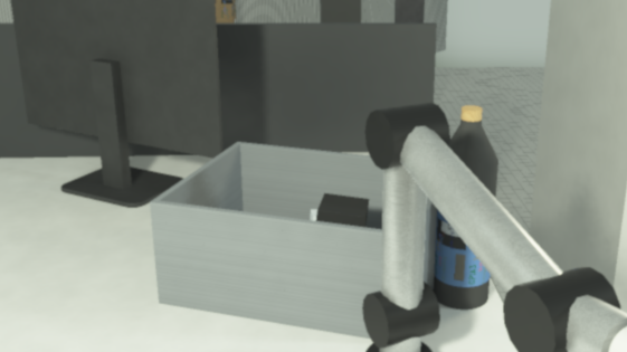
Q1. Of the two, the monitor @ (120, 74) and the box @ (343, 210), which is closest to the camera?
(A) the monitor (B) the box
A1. (B) the box

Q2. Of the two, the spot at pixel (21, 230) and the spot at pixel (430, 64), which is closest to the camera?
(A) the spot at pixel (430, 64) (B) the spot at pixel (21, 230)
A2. (B) the spot at pixel (21, 230)

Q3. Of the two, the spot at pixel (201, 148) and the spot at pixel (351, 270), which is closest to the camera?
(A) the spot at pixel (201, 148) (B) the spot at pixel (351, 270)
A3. (B) the spot at pixel (351, 270)

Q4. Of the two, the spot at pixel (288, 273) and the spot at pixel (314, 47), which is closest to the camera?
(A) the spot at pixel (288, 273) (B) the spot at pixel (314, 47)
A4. (A) the spot at pixel (288, 273)

